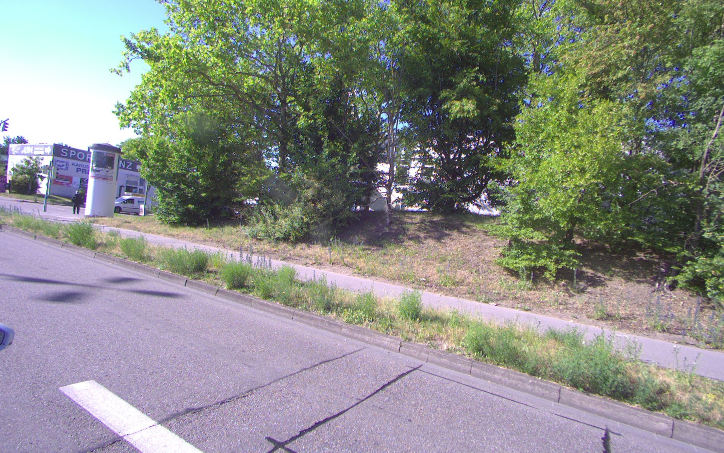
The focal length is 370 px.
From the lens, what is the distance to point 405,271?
1061 cm

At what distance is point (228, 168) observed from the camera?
17.7m

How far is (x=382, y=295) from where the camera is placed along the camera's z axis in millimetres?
8307

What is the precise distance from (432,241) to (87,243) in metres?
10.4

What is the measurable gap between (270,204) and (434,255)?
23.4ft

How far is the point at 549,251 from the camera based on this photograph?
9831 millimetres

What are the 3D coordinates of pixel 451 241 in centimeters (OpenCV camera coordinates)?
(299, 16, 1260)

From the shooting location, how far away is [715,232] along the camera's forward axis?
8232 mm

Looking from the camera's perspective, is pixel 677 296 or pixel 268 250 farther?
pixel 268 250

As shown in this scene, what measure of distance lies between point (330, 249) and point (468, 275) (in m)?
4.15

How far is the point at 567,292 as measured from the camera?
9152mm

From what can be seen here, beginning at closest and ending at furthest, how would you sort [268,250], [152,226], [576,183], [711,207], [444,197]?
[576,183]
[711,207]
[268,250]
[444,197]
[152,226]

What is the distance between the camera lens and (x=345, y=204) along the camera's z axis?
14698 millimetres

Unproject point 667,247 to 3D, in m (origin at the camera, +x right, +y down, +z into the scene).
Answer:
(7.02, 0.25, 8.60)

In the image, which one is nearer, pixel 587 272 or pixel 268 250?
pixel 587 272

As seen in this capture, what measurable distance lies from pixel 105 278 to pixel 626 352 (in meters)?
9.50

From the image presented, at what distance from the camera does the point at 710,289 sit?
7.43 metres

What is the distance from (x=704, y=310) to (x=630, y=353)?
3910 millimetres

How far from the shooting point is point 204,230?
640 inches

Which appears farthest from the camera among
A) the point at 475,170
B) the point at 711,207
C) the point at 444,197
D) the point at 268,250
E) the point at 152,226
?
the point at 152,226

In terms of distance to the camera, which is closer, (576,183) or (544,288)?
(576,183)

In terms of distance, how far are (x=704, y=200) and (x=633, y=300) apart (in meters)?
2.50

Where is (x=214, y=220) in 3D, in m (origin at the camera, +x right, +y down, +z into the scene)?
(-7.03, -0.73, 17.55)
